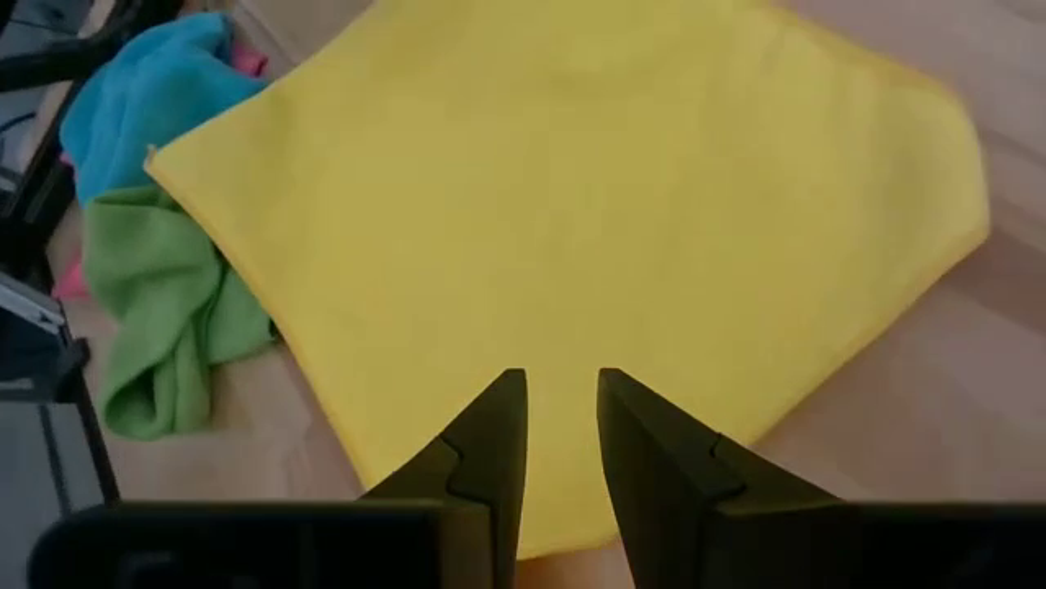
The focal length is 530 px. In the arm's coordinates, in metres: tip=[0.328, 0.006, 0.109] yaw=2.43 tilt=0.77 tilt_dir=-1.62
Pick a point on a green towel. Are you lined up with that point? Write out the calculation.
Green towel: pixel (165, 283)
Where the gripper would land, going straight down: (703, 402)
Offset right in the picture ≈ -0.341 m
Offset up in the picture ≈ 0.082 m
Picture right, in the arm's axes = (cos(yaw), sin(yaw)) = (cos(2.43), sin(2.43)) = (-0.757, 0.653)
Picture up, in the arm's axes = (-sin(yaw), cos(yaw)) = (-0.653, -0.757)
Move = offset right * picture right + offset up * picture up = -0.341 * (-0.757, 0.653) + 0.082 * (-0.653, -0.757) = (0.205, -0.285) m
Target = tip + move = (0.328, 0.006) + (0.205, -0.285) = (0.533, -0.279) m
Length of the move = sqrt(0.205^2 + (-0.285)^2) = 0.351 m
Lined up (within 0.02 m)? 0.351 >= 0.02, so no
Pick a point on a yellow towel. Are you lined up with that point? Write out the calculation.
Yellow towel: pixel (558, 187)
Where the gripper would land, going straight down: (703, 402)
Offset right in the picture ≈ -0.060 m
Offset up in the picture ≈ 0.103 m
Picture right, in the arm's axes = (cos(yaw), sin(yaw)) = (cos(2.43), sin(2.43)) = (-0.757, 0.653)
Picture up, in the arm's axes = (-sin(yaw), cos(yaw)) = (-0.653, -0.757)
Move = offset right * picture right + offset up * picture up = -0.060 * (-0.757, 0.653) + 0.103 * (-0.653, -0.757) = (-0.022, -0.117) m
Target = tip + move = (0.328, 0.006) + (-0.022, -0.117) = (0.306, -0.111) m
Length of the move = sqrt((-0.022)^2 + (-0.117)^2) = 0.119 m
Lined up (within 0.02 m)? 0.119 >= 0.02, so no
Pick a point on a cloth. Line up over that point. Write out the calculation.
Cloth: pixel (169, 82)
Where the gripper would land, going straight down: (703, 402)
Offset right in the picture ≈ -0.332 m
Offset up in the picture ≈ 0.222 m
Picture right, in the arm's axes = (cos(yaw), sin(yaw)) = (cos(2.43), sin(2.43)) = (-0.757, 0.653)
Picture up, in the arm's axes = (-sin(yaw), cos(yaw)) = (-0.653, -0.757)
Move = offset right * picture right + offset up * picture up = -0.332 * (-0.757, 0.653) + 0.222 * (-0.653, -0.757) = (0.106, -0.385) m
Target = tip + move = (0.328, 0.006) + (0.106, -0.385) = (0.434, -0.379) m
Length of the move = sqrt(0.106^2 + (-0.385)^2) = 0.399 m
Lined up to begin with (within 0.02 m)? 0.399 >= 0.02, so no
